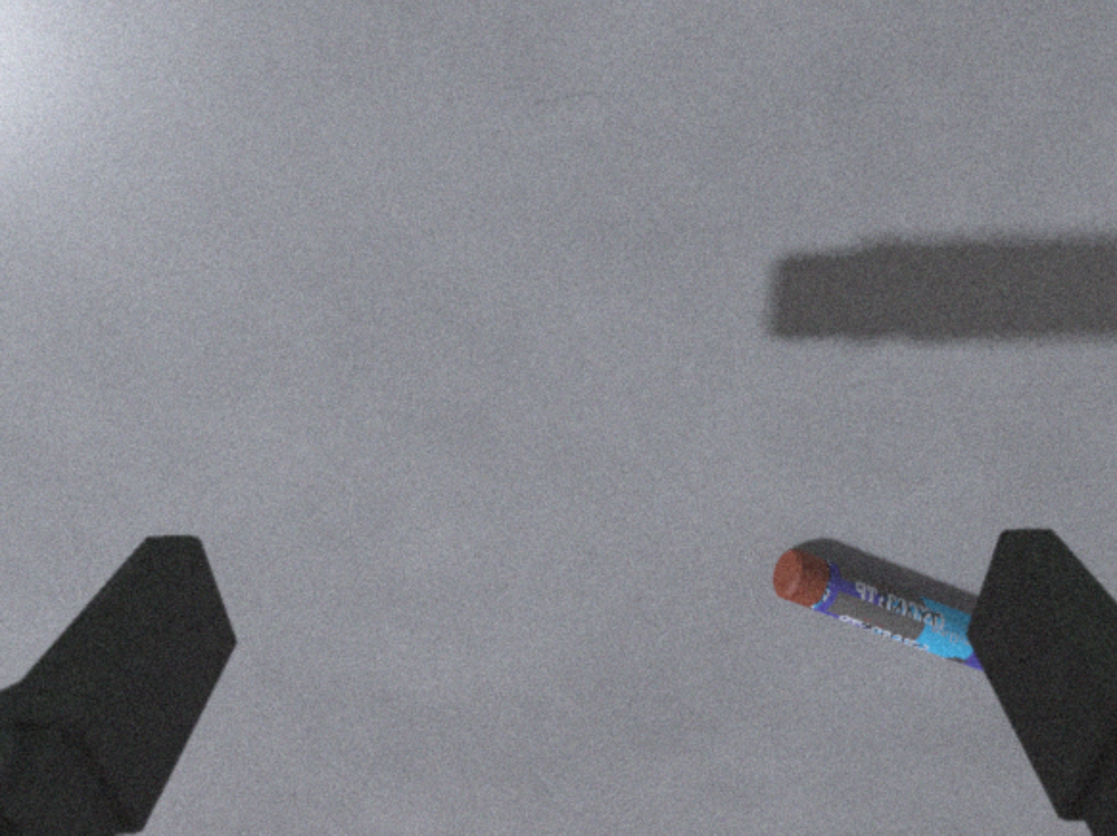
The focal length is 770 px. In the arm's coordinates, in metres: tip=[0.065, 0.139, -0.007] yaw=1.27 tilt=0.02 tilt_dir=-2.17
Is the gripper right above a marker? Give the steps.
Marker: pixel (874, 604)
Spot straight below the gripper: (610, 314)
Offset right in the picture: about 0.070 m
Offset up in the picture: about -0.079 m
Picture right, in the arm's axes = (cos(yaw), sin(yaw)) = (cos(1.27), sin(1.27)) = (0.296, 0.955)
Picture up, in the arm's axes = (-sin(yaw), cos(yaw)) = (-0.955, 0.296)
Move = offset right * picture right + offset up * picture up = 0.070 * (0.296, 0.955) + (-0.079) * (-0.955, 0.296) = (0.096, 0.043) m
New position = tip + move = (0.065, 0.139) + (0.096, 0.043) = (0.161, 0.182) m
Length of the move = sqrt(0.096^2 + 0.043^2) = 0.105 m
Lined up (within 0.02 m)? 0.105 >= 0.02, so no
